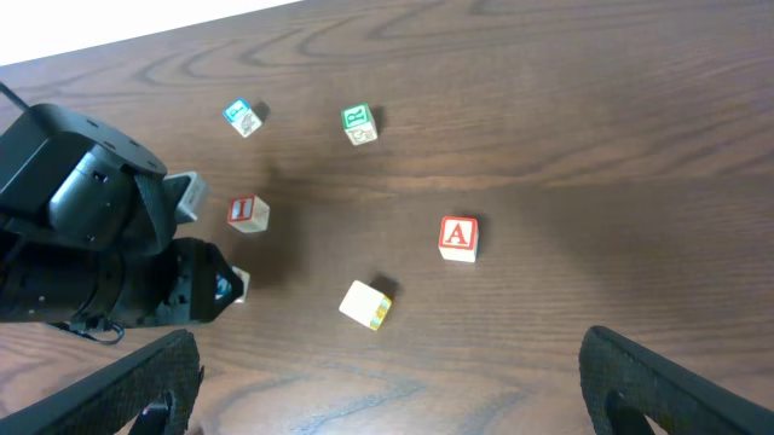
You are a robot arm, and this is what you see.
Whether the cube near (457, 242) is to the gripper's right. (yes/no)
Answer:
Yes.
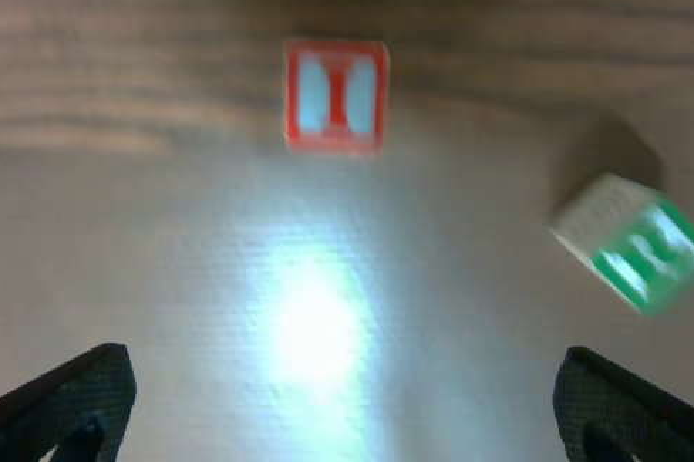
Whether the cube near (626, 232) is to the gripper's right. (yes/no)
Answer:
Yes.
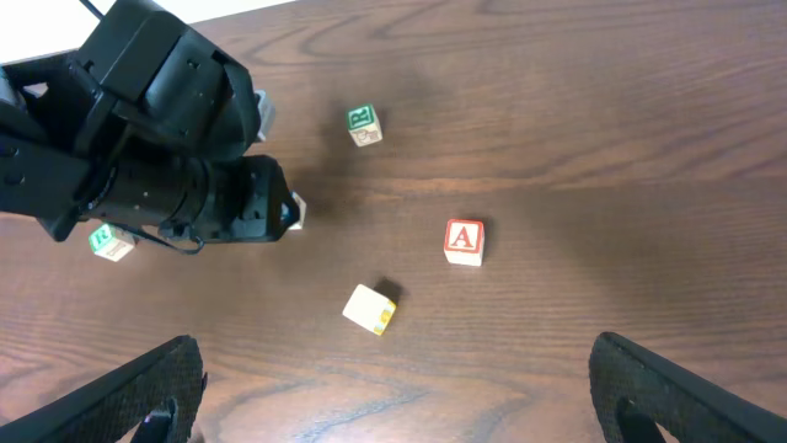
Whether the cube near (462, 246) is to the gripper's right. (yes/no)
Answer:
Yes.
